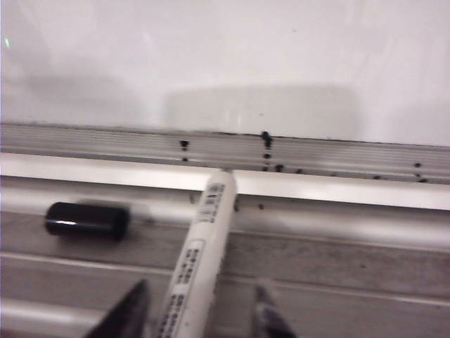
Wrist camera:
1. What is the white marker near 207,225's position relative to the fingertips, in the tool frame? In cm, please.
right: 0.0 centimeters / up: 0.1 centimeters / forward: 2.8 centimeters
